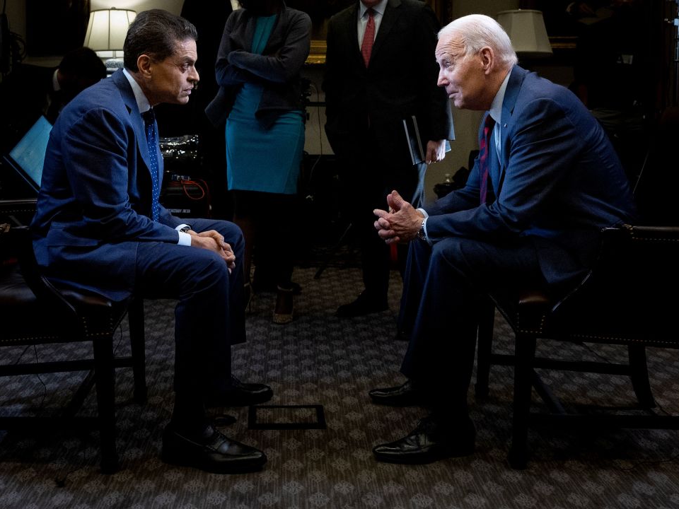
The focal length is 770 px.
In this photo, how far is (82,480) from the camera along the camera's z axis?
204 cm

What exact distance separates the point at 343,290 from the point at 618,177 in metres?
2.33

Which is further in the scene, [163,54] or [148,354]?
[148,354]

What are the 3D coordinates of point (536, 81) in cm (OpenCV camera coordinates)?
(59, -51, 230)

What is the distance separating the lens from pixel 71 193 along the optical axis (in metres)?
2.19

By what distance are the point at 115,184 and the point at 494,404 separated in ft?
4.84

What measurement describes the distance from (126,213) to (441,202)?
3.68ft

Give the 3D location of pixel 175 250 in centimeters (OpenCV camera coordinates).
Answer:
(-46, -1, 215)

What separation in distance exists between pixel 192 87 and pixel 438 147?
1.56 m

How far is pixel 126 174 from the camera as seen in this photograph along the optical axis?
216 cm

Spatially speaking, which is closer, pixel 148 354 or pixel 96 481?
pixel 96 481

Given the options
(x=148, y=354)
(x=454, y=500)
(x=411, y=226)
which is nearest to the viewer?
(x=454, y=500)

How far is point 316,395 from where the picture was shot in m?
2.73

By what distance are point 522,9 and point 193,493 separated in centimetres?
440

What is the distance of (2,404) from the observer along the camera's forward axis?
2.60 metres

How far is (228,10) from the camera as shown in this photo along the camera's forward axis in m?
4.88

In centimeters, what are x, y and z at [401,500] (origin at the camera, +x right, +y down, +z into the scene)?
(16, 63, 198)

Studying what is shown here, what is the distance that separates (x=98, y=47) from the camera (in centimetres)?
483

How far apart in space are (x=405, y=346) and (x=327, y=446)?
1125mm

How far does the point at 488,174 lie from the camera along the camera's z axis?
252 cm

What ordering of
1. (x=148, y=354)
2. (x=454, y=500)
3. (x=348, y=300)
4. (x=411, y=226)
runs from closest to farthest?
(x=454, y=500) → (x=411, y=226) → (x=148, y=354) → (x=348, y=300)

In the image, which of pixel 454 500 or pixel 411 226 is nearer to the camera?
pixel 454 500

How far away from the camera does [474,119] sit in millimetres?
5777
